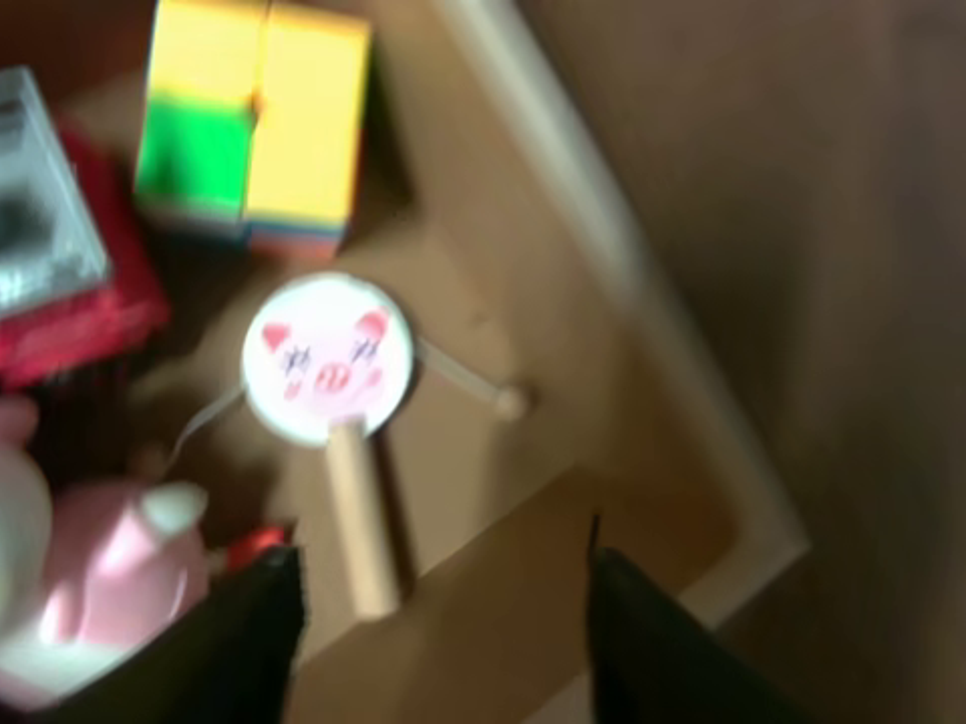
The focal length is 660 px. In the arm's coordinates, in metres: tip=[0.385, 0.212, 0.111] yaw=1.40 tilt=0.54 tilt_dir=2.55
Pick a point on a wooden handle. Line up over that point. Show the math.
Wooden handle: at (353, 471)
Where the gripper would land: (353, 492)
Offset right in the picture ~ 0.000 m
Offset up in the picture ~ 0.006 m
Picture right, in the arm's axes = (cos(yaw), sin(yaw)) = (cos(1.40), sin(1.40)) = (0.170, 0.985)
Picture up, in the arm's axes = (-sin(yaw), cos(yaw)) = (-0.985, 0.170)
Move = offset right * picture right + offset up * picture up = 0.000 * (0.170, 0.985) + 0.006 * (-0.985, 0.170) = (-0.006, 0.001) m
Goal = tip + move = (0.385, 0.212) + (-0.006, 0.001) = (0.379, 0.213) m
Distance to move = sqrt((-0.006)**2 + 0.001**2) = 0.006 m
Lined up already (within 0.02 m)? 0.006 < 0.02, so yes
